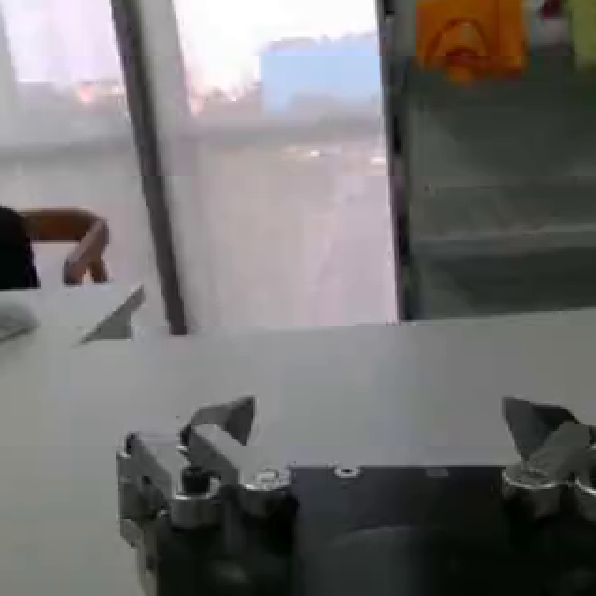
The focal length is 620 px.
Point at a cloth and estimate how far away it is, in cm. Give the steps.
Position in the image: (467, 19)
Endpoints: (417, 40), (523, 31)
Span in pixels = √((523 - 417)² + (40 - 31)²) = 106 px
True span ≈ 17.7 cm
Depth = focal length × true span / span in pixels = 620 × 17.7 / 106 = 103.5 cm
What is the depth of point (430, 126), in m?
1.442
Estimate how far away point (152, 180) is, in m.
1.763
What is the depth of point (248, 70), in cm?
166.2
